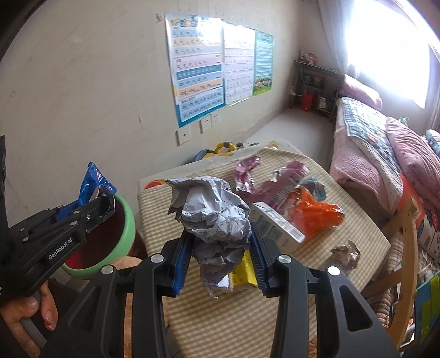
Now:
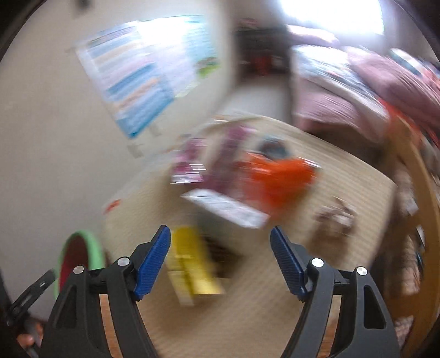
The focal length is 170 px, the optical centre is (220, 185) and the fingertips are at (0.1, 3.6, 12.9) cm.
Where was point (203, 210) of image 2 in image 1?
[266, 220]
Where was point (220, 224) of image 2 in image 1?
[279, 234]
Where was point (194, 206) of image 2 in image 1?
[258, 214]
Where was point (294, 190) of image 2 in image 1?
[324, 226]
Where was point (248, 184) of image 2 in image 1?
[294, 210]
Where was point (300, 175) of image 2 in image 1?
[332, 217]
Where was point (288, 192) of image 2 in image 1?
[320, 226]
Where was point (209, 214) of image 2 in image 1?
[271, 225]
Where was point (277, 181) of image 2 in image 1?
[315, 215]
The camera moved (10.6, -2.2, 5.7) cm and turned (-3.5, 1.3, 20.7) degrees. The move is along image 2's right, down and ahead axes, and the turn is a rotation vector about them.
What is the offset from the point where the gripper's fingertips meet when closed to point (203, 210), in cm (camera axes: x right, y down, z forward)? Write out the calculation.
In image 1: (266, 220)
Lens distortion: small
Corrected for the turn = (266, 220) rotated by (3.5, -1.3, -20.7) degrees = (269, 192)
Shift in x = 269 - 203 = 66 px
Pixels from centre = 269 - 220 = 49 px
Depth = (focal length * move right - pixels from centre * move ahead) / shift = (170 * 10.6 - 49 * 5.7) / 66 = (1802 - 279.3) / 66 = 1522.7 / 66 = 23.1 cm
Right of the camera = (x - centre x) * depth / focal length = (203 - 220) * 23.1 / 170 = -2.3 cm
Down from the camera = (y - centre y) * depth / focal length = (210 - 185) * 23.1 / 170 = 3.4 cm
From the fingertips = (right, down, depth) - fingertips = (-2.3, 3.4, 23.1) - (0.1, 3.6, 12.9) = (-2.4, -0.2, 10.2) cm
Between the fingers? no
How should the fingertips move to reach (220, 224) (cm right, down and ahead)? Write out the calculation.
In image 1: (279, 234)
Lens distortion: too large to triangulate
Depth: about 21.3 cm
Right of the camera = (x - centre x) * depth / focal length = (220 - 220) * 21.3 / 170 = 0.0 cm
Down from the camera = (y - centre y) * depth / focal length = (224 - 185) * 21.3 / 170 = 4.9 cm
From the fingertips = (right, down, depth) - fingertips = (0.0, 4.9, 21.3) - (0.1, 3.6, 12.9) = (-0.1, 1.3, 8.4) cm
Between the fingers? no
